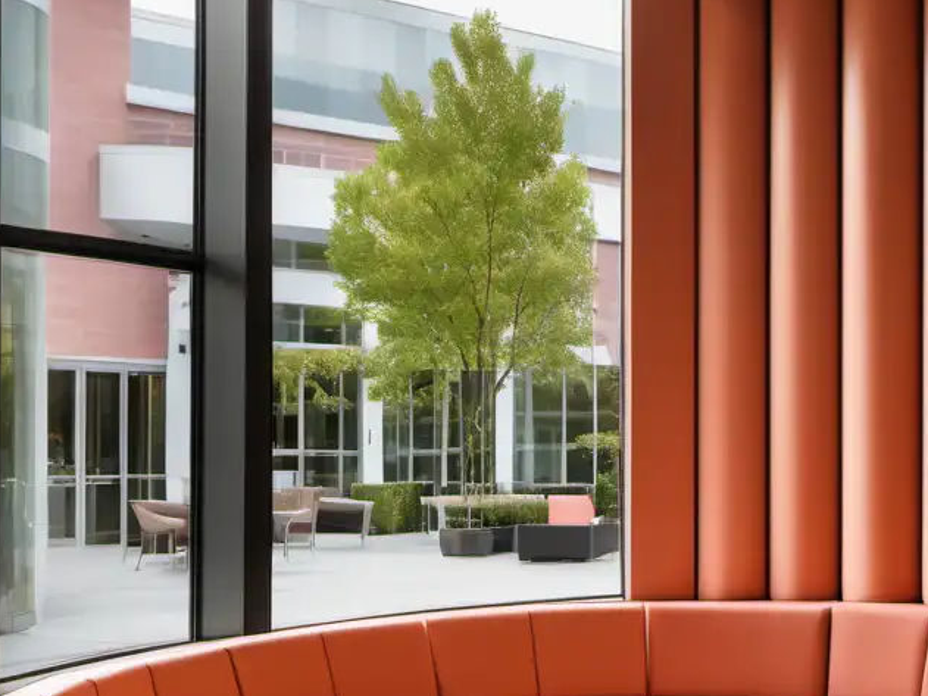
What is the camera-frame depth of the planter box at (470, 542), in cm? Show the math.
Edge pixels: (438, 542), (494, 542)
Physical size across the view ≈ 29.3 cm
Apparent size = 494 − 438 = 56 px
Focal length ≈ 1470 px
Distance = focal length × physical size ÷ apparent size = 1470 × 29.3 ÷ 56 = 769.1 cm
